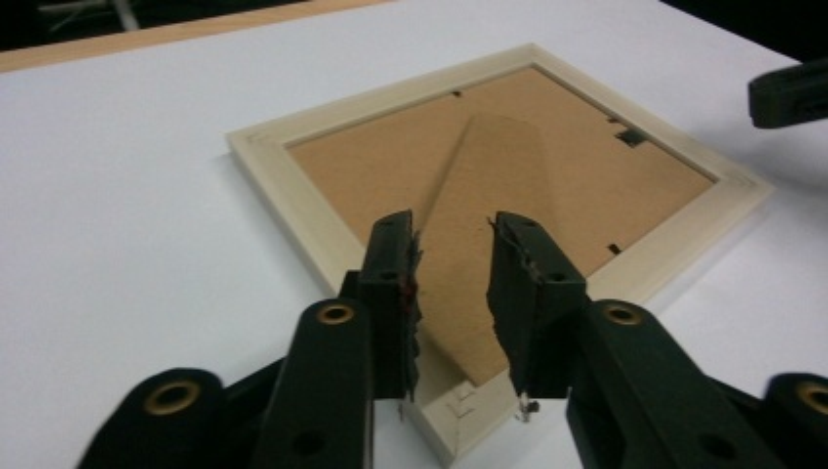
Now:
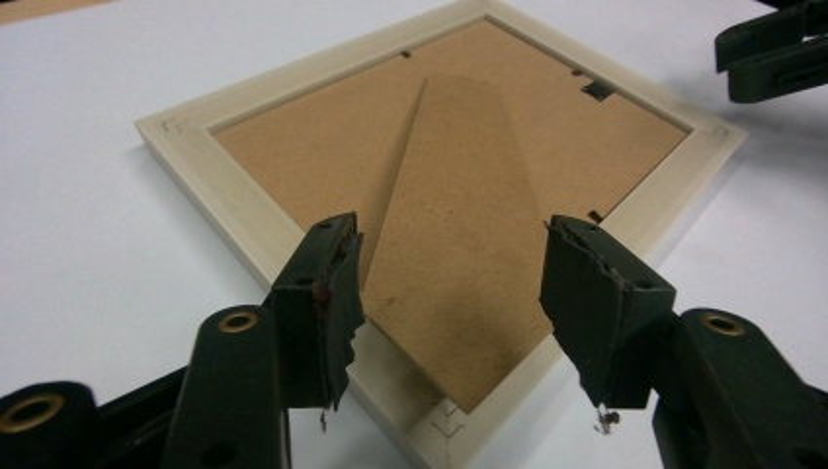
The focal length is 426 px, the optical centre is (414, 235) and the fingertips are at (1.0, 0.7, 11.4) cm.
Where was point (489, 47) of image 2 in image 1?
[532, 92]
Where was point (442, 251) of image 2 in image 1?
[470, 259]
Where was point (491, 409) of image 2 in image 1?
[498, 401]
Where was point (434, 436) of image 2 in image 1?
[447, 414]
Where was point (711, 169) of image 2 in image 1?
[733, 216]
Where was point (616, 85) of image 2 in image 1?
[648, 133]
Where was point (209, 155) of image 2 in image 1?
[283, 166]
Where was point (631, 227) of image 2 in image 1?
[646, 261]
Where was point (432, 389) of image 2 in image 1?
[450, 376]
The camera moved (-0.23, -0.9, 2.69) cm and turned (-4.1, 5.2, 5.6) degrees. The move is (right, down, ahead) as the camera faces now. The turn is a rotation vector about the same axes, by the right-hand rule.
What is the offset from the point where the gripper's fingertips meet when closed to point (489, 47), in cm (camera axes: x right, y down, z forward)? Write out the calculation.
Same point in image 1: (532, 92)
Lens distortion: small, but the parallax is too slight for a reliable depth
Estimated depth ≈ 27.2 cm
Right of the camera = (x - centre x) × depth / focal length = (489 - 414) × 27.2 / 426 = 4.8 cm
Down from the camera = (y - centre y) × depth / focal length = (47 - 235) × 27.2 / 426 = -12.0 cm
Offset = (right, down, depth) - fingertips = (4.8, -12.0, 27.2) - (1.0, 0.7, 11.4) = (3.8, -12.7, 15.8) cm
Would closing now pinch that exact spot? no
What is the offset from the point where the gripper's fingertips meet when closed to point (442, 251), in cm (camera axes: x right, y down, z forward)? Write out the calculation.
Same point in image 1: (470, 259)
Lens distortion: small
Corrected for the turn = (470, 259) rotated by (4.1, -5.2, -5.6) degrees = (432, 225)
Shift in y = 225 - 251 = -26 px
Pixels from centre = 225 - 235 = -10 px
Depth = (focal length × move down - pixels from centre × move ahead) / shift = (426 × (-0.9) - (-10) × 2.69) / (-26) = (-383.4 - (-26.9)) / (-26) = -356.5 / (-26) = 13.7 cm
Right of the camera = (x - centre x) × depth / focal length = (442 - 414) × 13.7 / 426 = 0.9 cm
Down from the camera = (y - centre y) × depth / focal length = (251 - 235) × 13.7 / 426 = 0.5 cm
Offset = (right, down, depth) - fingertips = (0.9, 0.5, 13.7) - (1.0, 0.7, 11.4) = (-0.1, -0.2, 2.3) cm
Would closing now pinch that exact spot? no
